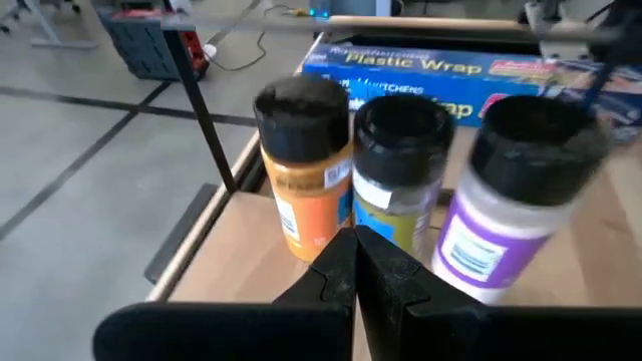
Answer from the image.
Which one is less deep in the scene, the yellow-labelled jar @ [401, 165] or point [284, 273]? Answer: The yellow-labelled jar @ [401, 165] is closer to the camera.
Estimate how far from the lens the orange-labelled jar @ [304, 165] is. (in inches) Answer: Around 5.8 in.
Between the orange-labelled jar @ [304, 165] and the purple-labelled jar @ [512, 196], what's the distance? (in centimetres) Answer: Estimated: 8.6 cm.
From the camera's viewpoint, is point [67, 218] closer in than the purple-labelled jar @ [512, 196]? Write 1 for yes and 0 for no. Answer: 0
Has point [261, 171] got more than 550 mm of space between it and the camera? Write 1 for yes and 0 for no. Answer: 0
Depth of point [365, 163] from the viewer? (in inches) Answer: Looks like 5.7 in.
